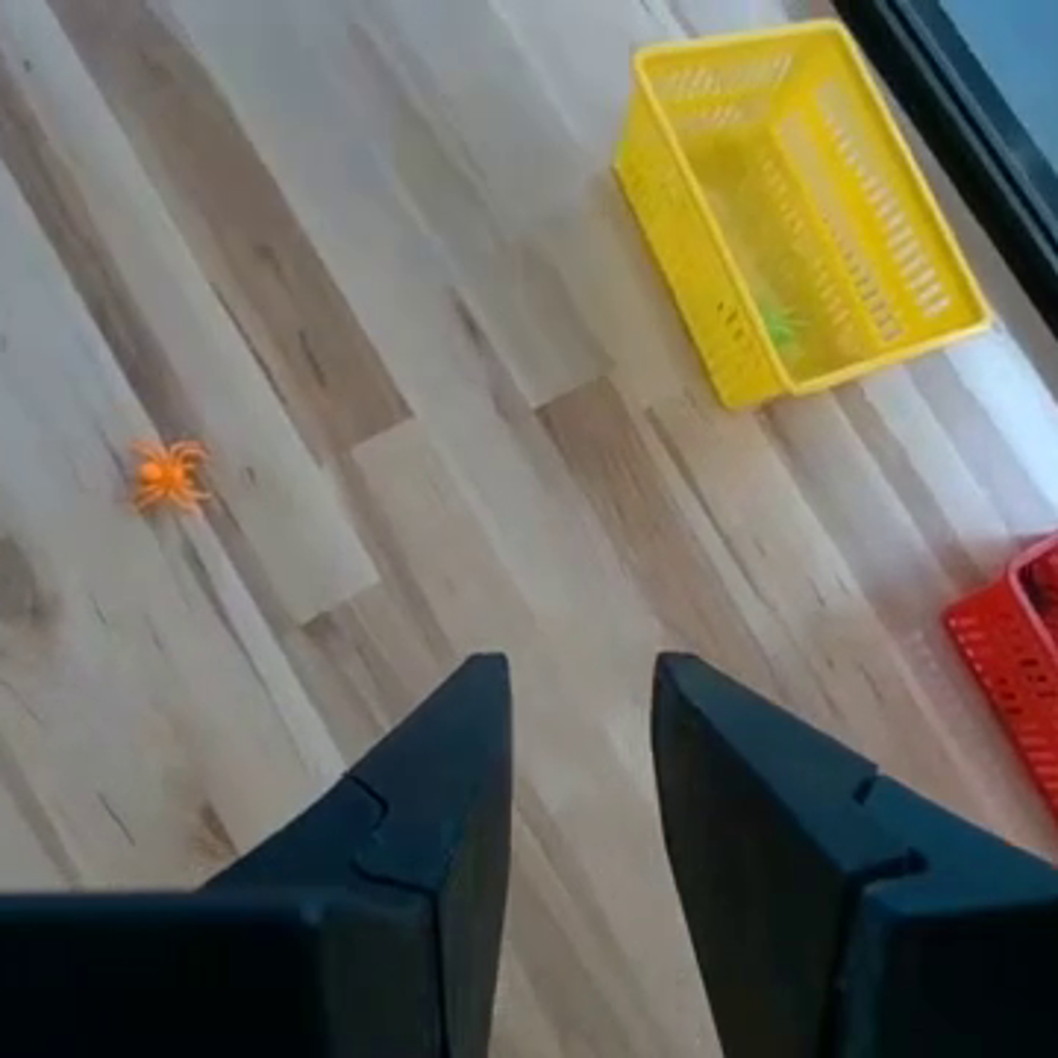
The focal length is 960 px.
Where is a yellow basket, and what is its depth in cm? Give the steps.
Location: (824, 283)
Opposite edges: (659, 260), (905, 146)
Apparent size = sqrt((905 - 659)^2 + (260 - 146)^2) = 271 px
Physical size: about 11.7 cm
Distance = focal length * physical size / apparent size = 960 * 11.7 / 271 = 41.4 cm
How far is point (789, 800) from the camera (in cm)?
7.0
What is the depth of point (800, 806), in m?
0.070
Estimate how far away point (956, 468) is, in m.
0.440
